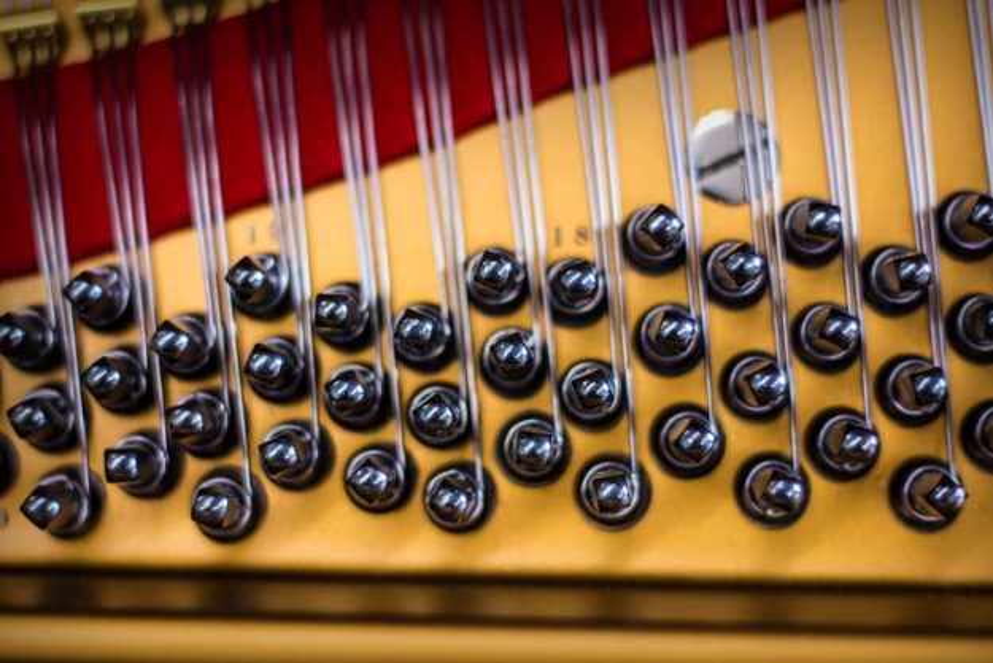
### Give the depth of the black tuning pin near (64,504) relative to the camera. (Unit: centimetres) A rough figure will do. Return JSON.
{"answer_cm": 23}

